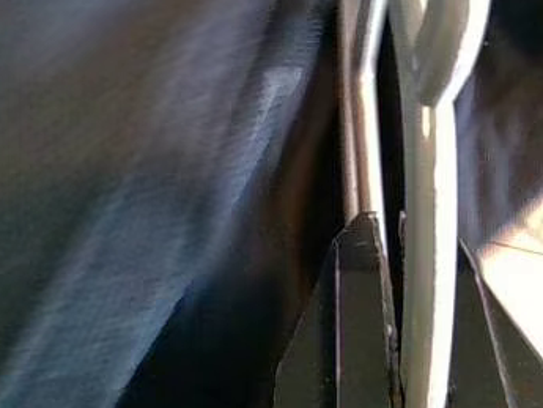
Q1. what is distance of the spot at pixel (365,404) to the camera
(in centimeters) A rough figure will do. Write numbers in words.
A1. six centimetres

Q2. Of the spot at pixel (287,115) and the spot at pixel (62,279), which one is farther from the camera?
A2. the spot at pixel (287,115)

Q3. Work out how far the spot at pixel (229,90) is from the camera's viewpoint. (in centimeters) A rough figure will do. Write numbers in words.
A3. ten centimetres

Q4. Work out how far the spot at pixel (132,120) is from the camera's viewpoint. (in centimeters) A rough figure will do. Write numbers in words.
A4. nine centimetres

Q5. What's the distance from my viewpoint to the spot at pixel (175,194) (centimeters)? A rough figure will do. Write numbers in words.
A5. nine centimetres

